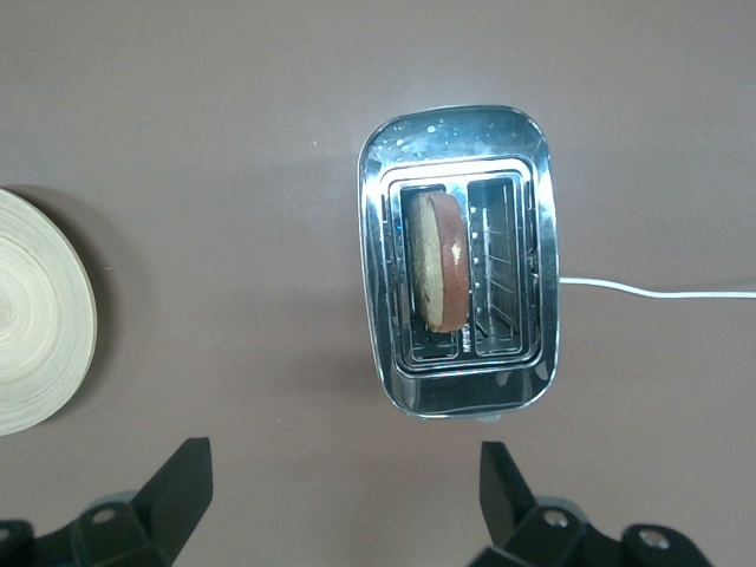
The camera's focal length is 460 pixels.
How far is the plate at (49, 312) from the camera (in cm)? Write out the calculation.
Real size ≈ 24.1 cm
Edges: (48, 219), (48, 417)
Size in pixels = 417 − 219 = 198 px
Depth = focal length × real size ÷ size in pixels = 460 × 24.1 ÷ 198 = 56.0 cm
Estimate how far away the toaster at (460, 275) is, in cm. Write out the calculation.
Real size ≈ 24.8 cm
Edges: (449, 107), (470, 416)
Size in pixels = √((470 − 449)² + (416 − 107)²) = 310 px
Depth = focal length × real size ÷ size in pixels = 460 × 24.8 ÷ 310 = 36.8 cm
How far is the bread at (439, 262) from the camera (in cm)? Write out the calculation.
Real size ≈ 10.1 cm
Edges: (434, 191), (445, 331)
Size in pixels = √((445 − 434)² + (331 − 191)²) = 140 px
Depth = focal length × real size ÷ size in pixels = 460 × 10.1 ÷ 140 = 33.2 cm
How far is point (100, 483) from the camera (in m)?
0.59
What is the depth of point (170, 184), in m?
0.53
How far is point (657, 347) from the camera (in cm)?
55.4
